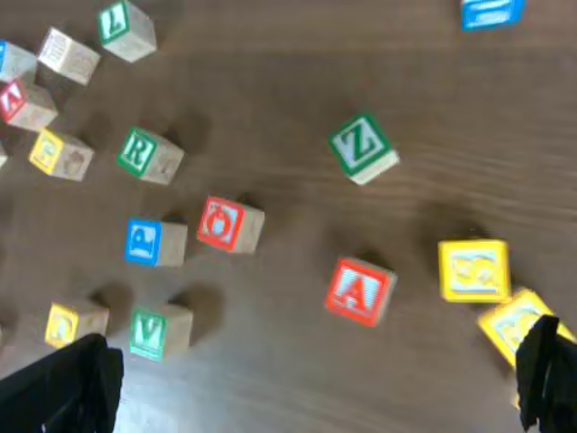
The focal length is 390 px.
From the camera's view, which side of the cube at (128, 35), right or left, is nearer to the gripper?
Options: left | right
right
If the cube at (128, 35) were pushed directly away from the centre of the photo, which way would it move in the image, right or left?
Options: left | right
left
